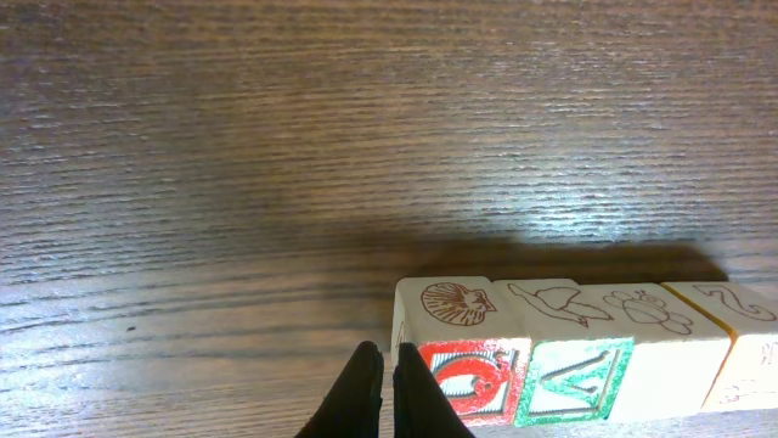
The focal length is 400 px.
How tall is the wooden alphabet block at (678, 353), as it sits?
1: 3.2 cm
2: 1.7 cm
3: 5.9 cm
1
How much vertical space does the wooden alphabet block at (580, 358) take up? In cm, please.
3.1 cm
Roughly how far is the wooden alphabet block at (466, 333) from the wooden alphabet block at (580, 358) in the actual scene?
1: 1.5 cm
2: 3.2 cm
2
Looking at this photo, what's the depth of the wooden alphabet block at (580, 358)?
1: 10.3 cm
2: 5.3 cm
1
